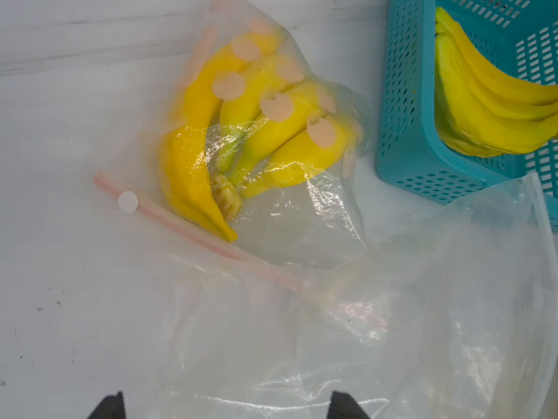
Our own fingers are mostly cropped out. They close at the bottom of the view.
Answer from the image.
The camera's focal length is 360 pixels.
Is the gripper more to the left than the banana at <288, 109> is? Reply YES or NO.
YES
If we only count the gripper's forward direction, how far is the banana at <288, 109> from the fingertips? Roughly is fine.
0.20 meters.
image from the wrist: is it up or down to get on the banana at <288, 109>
Should be up.
